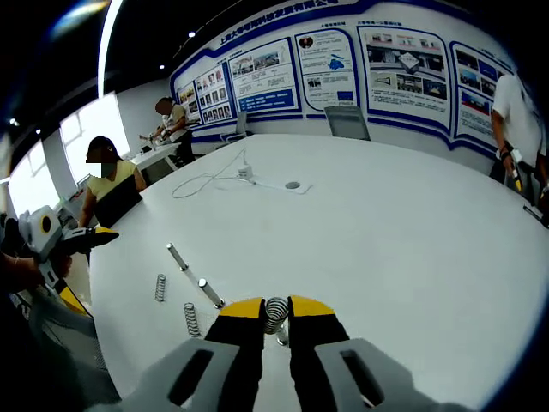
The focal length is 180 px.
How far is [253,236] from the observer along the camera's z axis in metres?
0.34

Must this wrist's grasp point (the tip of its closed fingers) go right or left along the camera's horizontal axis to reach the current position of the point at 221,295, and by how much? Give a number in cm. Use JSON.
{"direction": "left", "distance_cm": 8.6}

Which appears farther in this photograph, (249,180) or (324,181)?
(249,180)

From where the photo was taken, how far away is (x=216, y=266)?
0.932ft

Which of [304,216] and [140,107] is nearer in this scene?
[304,216]

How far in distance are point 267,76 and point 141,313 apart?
2.69 m

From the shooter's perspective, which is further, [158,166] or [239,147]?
[158,166]

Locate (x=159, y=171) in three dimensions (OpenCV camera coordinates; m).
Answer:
(-1.953, -0.685, 2.487)

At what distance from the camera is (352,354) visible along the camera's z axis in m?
0.05

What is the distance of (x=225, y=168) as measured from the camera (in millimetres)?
680

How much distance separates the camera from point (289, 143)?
85.3cm

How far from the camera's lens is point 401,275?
20.9 cm

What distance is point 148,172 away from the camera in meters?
2.50

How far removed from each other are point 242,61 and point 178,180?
2.50 metres

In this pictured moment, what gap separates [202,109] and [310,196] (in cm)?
379.7

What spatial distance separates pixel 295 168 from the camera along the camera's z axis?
1.880ft

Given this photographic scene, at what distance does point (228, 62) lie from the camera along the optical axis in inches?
82.24

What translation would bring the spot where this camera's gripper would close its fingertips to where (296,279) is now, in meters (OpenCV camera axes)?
(0.023, 0.034, 0.120)

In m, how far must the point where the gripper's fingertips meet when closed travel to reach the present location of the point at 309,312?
0.05

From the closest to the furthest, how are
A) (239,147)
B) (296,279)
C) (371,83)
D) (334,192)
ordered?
(296,279) → (334,192) → (239,147) → (371,83)

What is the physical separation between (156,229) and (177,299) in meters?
0.26

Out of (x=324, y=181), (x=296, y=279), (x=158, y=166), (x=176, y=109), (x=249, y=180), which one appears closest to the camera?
(x=296, y=279)

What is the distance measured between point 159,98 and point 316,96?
4.20 m

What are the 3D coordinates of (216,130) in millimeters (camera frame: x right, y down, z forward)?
(-1235, -1651, 3247)

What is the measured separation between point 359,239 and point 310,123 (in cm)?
216.4

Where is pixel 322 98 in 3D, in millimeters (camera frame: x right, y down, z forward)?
(522, -1341, 1772)

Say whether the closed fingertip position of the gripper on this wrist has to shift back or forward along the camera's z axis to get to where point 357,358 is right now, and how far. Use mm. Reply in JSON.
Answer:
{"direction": "back", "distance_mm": 77}
